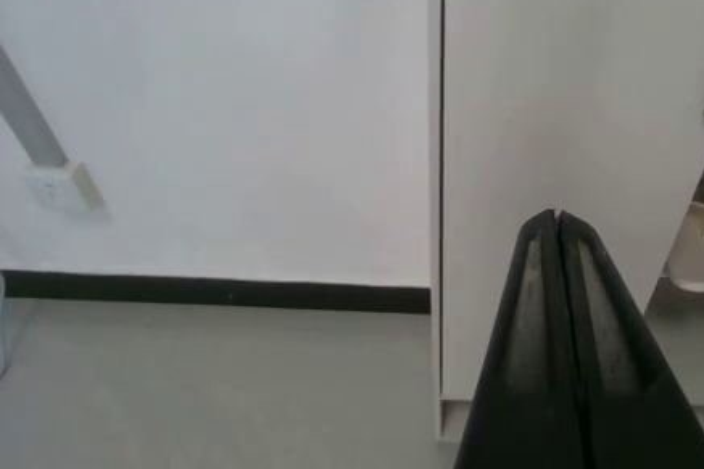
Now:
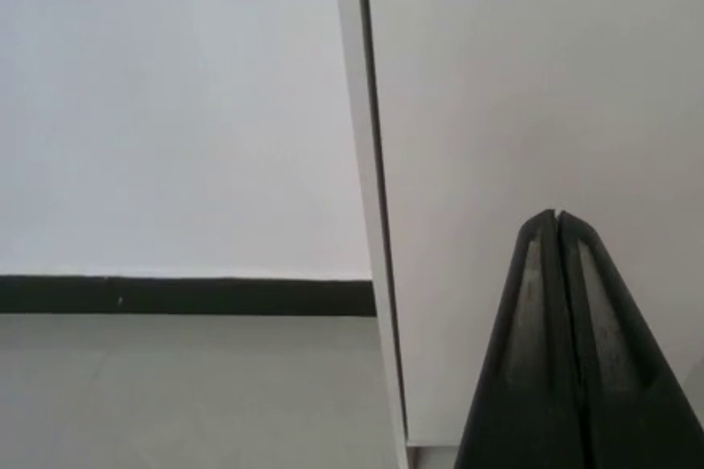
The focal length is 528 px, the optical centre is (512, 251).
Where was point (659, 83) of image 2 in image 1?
[587, 206]
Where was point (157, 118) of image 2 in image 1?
[279, 176]
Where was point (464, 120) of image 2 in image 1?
[491, 221]
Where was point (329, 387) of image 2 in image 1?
[382, 363]
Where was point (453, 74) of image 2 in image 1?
[487, 204]
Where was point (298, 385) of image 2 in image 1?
[361, 361]
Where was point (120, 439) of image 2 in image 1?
[240, 393]
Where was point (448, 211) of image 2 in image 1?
[481, 262]
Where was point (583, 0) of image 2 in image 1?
[548, 176]
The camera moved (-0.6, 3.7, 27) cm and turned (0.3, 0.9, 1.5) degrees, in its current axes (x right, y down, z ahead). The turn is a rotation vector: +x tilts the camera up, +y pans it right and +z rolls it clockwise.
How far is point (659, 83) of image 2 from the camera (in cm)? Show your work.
Same point in image 1: (587, 206)
Lens distortion: small
Corrected for the turn = (587, 206) rotated by (-0.3, -0.9, -1.5) degrees = (577, 207)
Shift in y = 207 - 83 = 124 px
Pixels from centre = 207 - 251 = -44 px
Depth = (focal length * move down - pixels from centre * move ahead) / shift = (528 * 3.7 - (-44) * 27) / 124 = (1953.6 - (-1188)) / 124 = 3141.6 / 124 = 25.3 cm
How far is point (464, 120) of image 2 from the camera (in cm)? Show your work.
Same point in image 1: (491, 221)
Lens distortion: small
Corrected for the turn = (491, 221) rotated by (-0.3, -0.9, -1.5) degrees = (482, 224)
Shift in y = 224 - 120 = 104 px
Pixels from centre = 224 - 251 = -27 px
Depth = (focal length * move down - pixels from centre * move ahead) / shift = (528 * 3.7 - (-27) * 27) / 104 = (1953.6 - (-729)) / 104 = 2682.6 / 104 = 25.8 cm
